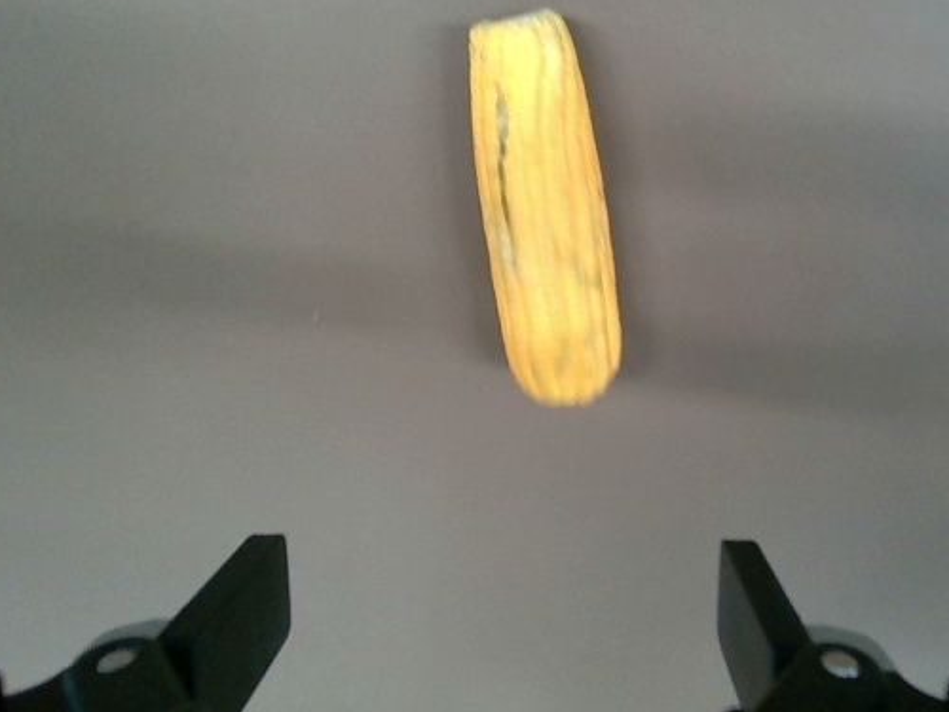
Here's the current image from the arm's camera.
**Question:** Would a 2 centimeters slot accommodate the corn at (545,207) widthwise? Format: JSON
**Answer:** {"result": false}

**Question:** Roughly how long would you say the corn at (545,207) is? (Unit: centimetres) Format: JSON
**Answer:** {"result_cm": 15}

